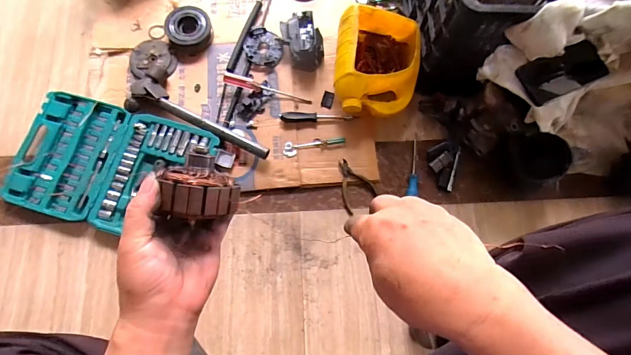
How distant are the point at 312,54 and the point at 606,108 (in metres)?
0.661

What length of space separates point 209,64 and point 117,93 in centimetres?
21.3

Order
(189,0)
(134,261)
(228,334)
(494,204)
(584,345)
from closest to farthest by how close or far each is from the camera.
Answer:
1. (584,345)
2. (134,261)
3. (228,334)
4. (494,204)
5. (189,0)

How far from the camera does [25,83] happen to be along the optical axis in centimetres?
82.4

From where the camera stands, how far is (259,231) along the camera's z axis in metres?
0.735

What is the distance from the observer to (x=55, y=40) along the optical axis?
2.817ft

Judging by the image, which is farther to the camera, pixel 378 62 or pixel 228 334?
pixel 378 62

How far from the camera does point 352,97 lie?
0.725 metres

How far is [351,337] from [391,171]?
35.3 centimetres

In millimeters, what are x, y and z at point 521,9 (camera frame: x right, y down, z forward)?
(329, -269, 565)

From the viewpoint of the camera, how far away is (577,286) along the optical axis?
29.4 cm

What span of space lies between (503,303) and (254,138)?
638 millimetres

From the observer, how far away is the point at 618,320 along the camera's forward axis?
0.901ft

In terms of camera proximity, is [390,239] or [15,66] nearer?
[390,239]

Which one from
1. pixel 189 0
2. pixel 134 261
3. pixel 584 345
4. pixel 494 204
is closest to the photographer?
pixel 584 345

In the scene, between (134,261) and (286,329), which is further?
(286,329)

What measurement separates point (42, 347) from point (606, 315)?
499 millimetres

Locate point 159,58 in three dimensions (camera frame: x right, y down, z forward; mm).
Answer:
(-364, -278, 821)

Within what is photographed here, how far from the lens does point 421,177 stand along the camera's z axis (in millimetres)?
777

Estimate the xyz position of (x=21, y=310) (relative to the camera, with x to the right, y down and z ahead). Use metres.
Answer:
(-0.566, 0.256, 0.679)

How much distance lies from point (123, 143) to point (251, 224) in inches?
12.62

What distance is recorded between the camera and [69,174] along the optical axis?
72.8 centimetres

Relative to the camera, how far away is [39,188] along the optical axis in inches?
28.59
